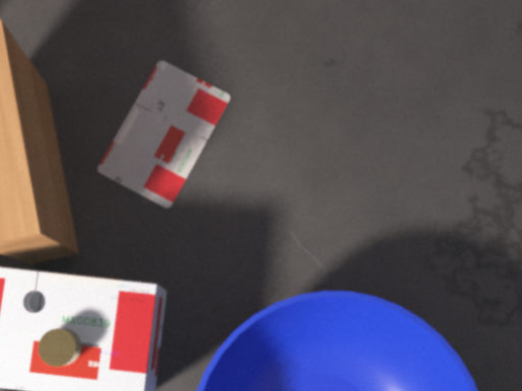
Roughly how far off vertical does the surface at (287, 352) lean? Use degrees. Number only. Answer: 52
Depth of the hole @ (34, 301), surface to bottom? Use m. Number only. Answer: 0.013
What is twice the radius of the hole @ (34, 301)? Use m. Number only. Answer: 0.012
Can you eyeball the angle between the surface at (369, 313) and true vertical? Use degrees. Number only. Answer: 21
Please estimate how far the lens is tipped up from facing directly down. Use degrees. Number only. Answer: 12
